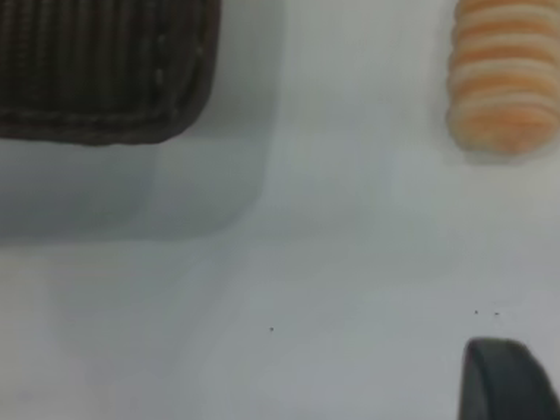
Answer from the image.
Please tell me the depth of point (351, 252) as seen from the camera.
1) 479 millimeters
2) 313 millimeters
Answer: 1) 479 millimeters
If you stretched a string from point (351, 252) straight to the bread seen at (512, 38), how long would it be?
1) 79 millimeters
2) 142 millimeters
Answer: 2) 142 millimeters
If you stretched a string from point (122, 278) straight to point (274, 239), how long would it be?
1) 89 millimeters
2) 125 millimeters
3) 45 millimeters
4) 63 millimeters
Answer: 1) 89 millimeters
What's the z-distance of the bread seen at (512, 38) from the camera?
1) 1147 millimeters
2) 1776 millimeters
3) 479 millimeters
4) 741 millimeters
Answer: 3) 479 millimeters
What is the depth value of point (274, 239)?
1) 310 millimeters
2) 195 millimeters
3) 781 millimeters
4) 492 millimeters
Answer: 4) 492 millimeters
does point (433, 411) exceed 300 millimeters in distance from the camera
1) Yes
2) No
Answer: 1) Yes
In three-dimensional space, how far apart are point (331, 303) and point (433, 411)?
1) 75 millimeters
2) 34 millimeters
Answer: 1) 75 millimeters
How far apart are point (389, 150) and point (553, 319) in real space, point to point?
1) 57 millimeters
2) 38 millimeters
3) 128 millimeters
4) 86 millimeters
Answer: 3) 128 millimeters
